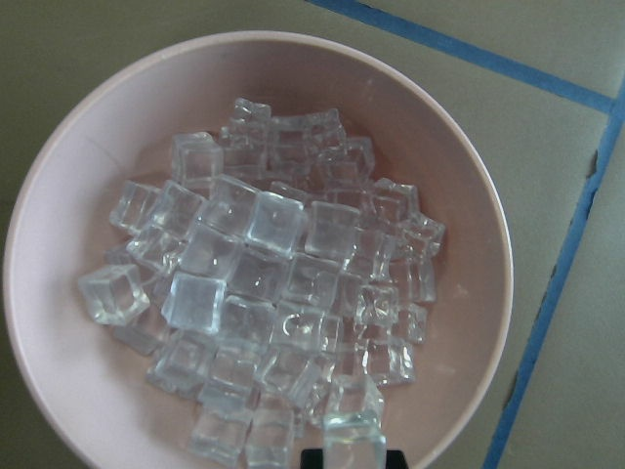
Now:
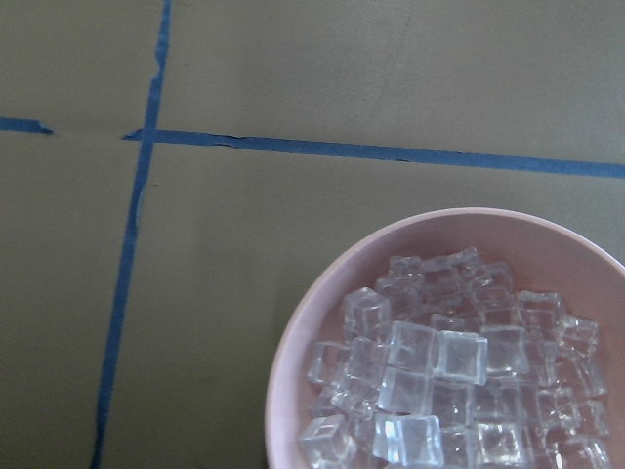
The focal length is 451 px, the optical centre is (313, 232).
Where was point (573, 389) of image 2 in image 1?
[399, 289]
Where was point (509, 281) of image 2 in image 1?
[368, 162]
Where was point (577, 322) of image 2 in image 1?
[425, 222]
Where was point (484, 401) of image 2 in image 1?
[301, 282]
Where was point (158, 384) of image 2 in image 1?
out of view
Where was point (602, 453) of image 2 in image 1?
[407, 358]
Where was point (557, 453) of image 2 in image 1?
[365, 350]
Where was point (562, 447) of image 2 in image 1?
[372, 346]
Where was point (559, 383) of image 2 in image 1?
[391, 283]
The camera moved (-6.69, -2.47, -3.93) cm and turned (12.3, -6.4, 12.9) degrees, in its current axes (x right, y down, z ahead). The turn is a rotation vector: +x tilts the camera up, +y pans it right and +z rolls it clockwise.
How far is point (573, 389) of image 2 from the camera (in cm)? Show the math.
In image 1: (399, 289)
Lens distortion: small
Corrected for the turn = (399, 289) rotated by (-12.3, 6.4, -12.9) degrees = (481, 366)
Disparity in x = 481 − 573 = -92 px
Pixels from centre = 481 − 313 = 168 px
Depth = (focal length × move right − pixels from centre × move ahead) / disparity = (451 × (-6.69) − 168 × (-3.93)) / (-92) = (-3017.19 − (-660.24)) / (-92) = -2356.95 / (-92) = 25.6 cm
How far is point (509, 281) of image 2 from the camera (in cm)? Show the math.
In image 1: (368, 162)
Lens distortion: small
Corrected for the turn = (368, 162) rotated by (-12.3, 6.4, -12.9) degrees = (412, 242)
Disparity in x = 412 − 509 = -97 px
Pixels from centre = 412 − 313 = 99 px
Depth = (focal length × move right − pixels from centre × move ahead) / disparity = (451 × (-6.69) − 99 × (-3.93)) / (-97) = (-3017.19 − (-389.07)) / (-97) = -2628.12 / (-97) = 27.1 cm
